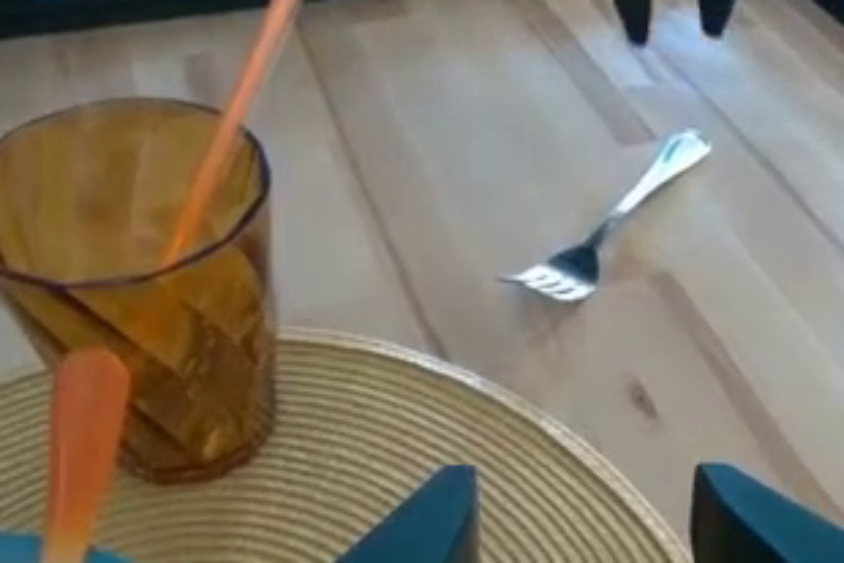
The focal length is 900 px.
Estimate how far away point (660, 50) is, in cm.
55.6
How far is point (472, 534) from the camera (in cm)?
9.2
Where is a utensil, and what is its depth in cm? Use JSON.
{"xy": [564, 281], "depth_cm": 40.8}
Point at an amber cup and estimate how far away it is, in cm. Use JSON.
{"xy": [69, 194], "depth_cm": 28.4}
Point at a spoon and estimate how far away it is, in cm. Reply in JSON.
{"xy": [93, 382], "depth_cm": 21.8}
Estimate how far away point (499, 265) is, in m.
0.415
